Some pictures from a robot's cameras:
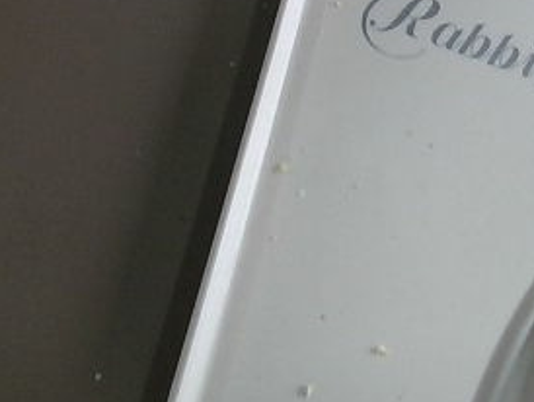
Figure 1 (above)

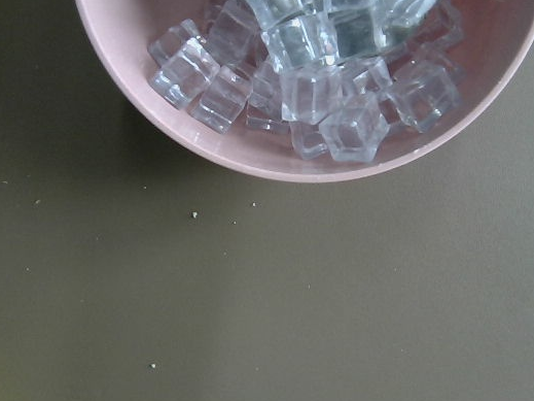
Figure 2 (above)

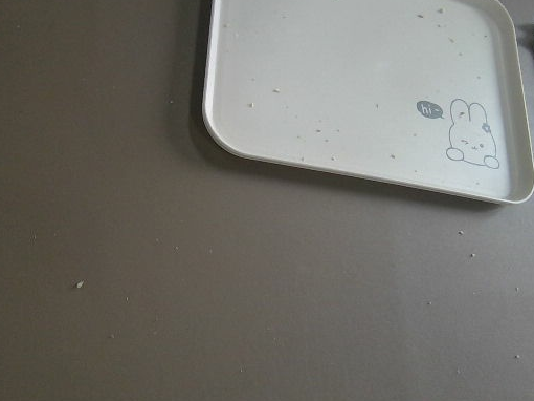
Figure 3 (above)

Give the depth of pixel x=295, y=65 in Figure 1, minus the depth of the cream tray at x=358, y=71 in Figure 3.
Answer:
-10.8 centimetres.
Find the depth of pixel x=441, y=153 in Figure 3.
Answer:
Around 41.5 centimetres.
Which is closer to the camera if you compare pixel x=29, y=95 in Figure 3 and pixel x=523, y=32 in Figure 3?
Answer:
Pixel x=29, y=95 in Figure 3.
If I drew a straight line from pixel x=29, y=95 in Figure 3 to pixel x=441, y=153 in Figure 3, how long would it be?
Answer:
Around 31.9 centimetres.
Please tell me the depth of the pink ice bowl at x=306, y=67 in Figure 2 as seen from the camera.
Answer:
Around 21.3 centimetres.
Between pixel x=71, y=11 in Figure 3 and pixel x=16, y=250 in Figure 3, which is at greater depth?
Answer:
Pixel x=71, y=11 in Figure 3.
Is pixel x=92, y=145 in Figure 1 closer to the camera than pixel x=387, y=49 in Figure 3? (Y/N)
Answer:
Y.
